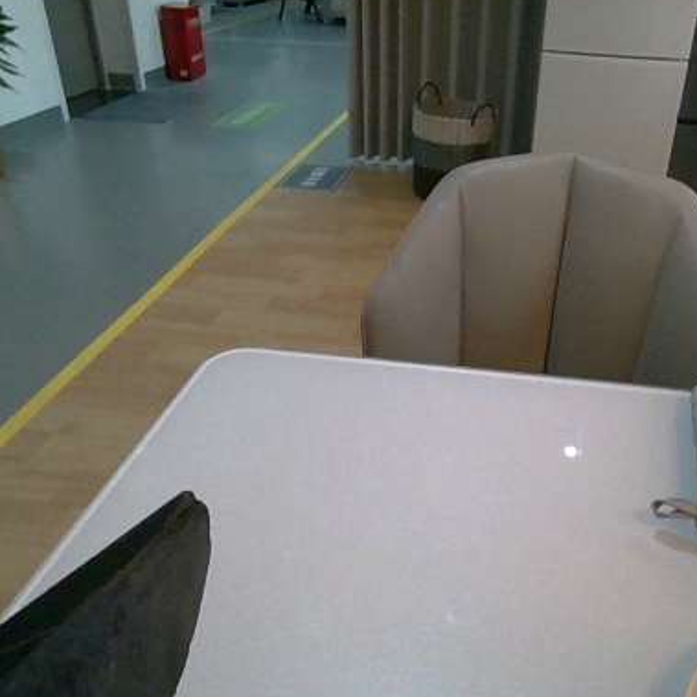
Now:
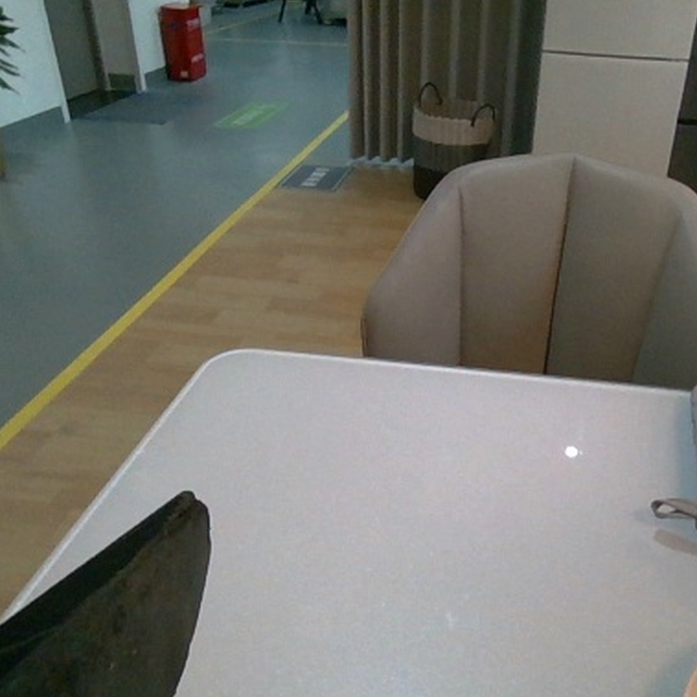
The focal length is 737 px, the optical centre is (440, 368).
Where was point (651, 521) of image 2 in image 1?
[652, 521]
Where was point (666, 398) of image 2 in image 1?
[666, 397]
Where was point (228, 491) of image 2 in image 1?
[228, 491]
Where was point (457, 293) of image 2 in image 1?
[457, 292]
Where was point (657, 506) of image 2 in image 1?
[657, 506]
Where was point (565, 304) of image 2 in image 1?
[565, 304]
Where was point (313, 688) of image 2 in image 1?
[313, 688]
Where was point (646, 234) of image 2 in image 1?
[646, 234]
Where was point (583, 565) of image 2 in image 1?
[584, 565]
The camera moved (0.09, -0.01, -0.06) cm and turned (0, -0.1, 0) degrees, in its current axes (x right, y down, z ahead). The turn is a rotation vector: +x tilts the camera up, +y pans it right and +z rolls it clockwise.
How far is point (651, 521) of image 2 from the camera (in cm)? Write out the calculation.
In image 1: (652, 521)
Lens distortion: small
Without the rotation = (652, 521) rotated by (0, 0.1, 0) degrees = (653, 521)
Disparity in x = 653 − 651 = 2 px, too small to triangulate
Estimated depth ≈ 60.3 cm
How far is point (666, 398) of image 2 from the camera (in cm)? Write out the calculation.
In image 1: (666, 397)
Lens distortion: small
Without the rotation = (666, 397) rotated by (0, 0.1, 0) degrees = (667, 397)
Disparity in x = 667 − 666 = 1 px, too small to triangulate
Estimated depth ≈ 78.9 cm
